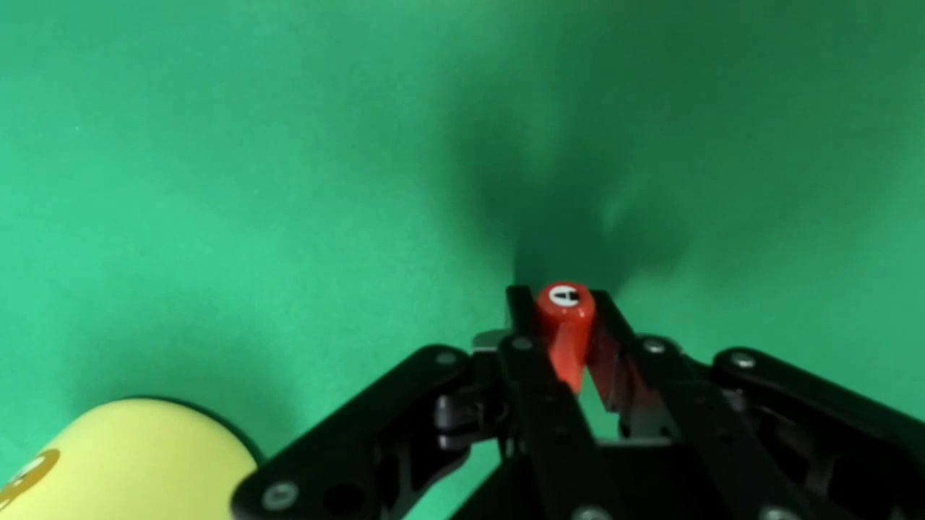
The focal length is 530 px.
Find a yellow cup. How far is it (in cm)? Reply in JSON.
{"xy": [146, 461], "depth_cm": 18.6}
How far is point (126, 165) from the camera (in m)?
0.172
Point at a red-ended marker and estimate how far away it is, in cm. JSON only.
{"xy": [564, 300], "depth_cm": 15.3}
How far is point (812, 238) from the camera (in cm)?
17.2
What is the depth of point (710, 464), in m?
0.082
